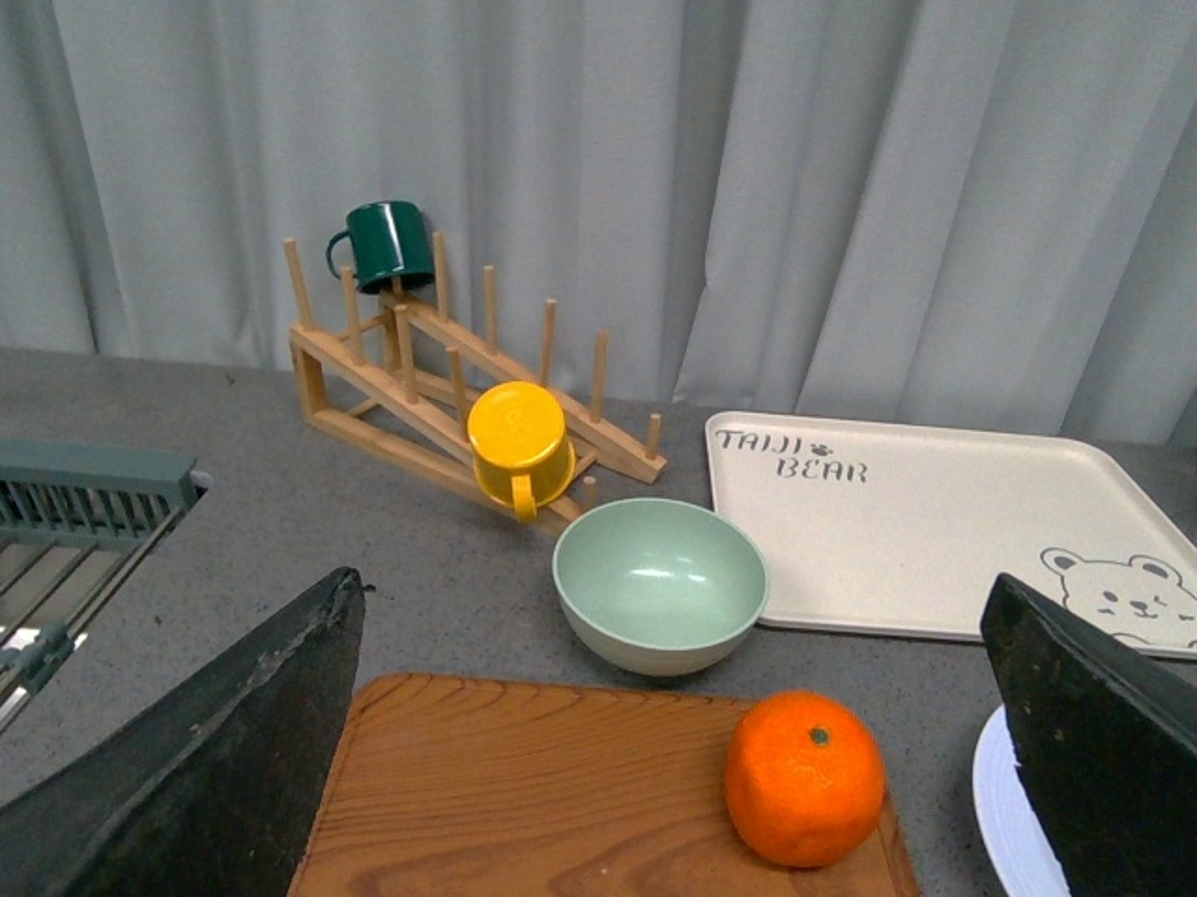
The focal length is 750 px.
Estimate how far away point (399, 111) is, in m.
0.641
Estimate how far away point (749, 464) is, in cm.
68.0
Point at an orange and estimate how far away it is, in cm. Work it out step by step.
Location: (805, 776)
Endpoints: (724, 779), (885, 779)
Size in the image = 885 - 724 = 161 px
Real size ~ 7.3 cm
Depth = focal length * real size / size in the image = 750 * 7.3 / 161 = 34.0 cm
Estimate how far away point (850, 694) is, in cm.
46.6
